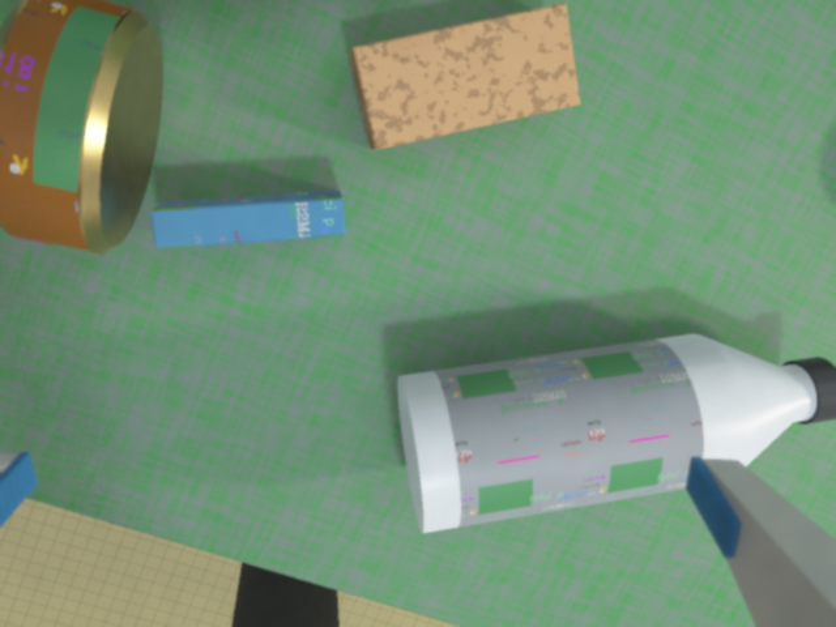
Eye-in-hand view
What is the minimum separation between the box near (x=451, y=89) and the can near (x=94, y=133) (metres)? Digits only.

0.070

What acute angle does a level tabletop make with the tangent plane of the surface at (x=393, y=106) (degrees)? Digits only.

0

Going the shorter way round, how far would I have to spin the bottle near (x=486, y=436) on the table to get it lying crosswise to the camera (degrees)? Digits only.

6

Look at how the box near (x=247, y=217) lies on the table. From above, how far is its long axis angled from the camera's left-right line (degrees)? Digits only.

3

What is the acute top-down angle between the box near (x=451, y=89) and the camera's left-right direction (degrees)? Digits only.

12

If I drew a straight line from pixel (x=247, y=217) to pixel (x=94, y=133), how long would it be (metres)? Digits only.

0.069

